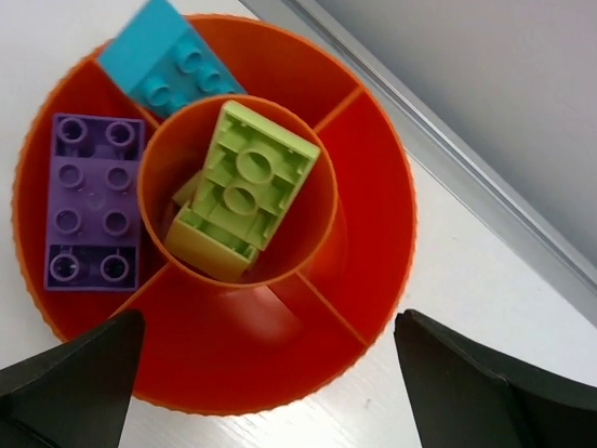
right or left: where does the lime green brick at (257, 166) have to go to get to the purple brick at (93, 216)?
Left

Please say whether the lime green brick at (257, 166) is too wide for gripper fingers that open to 0.7 inches.
Yes

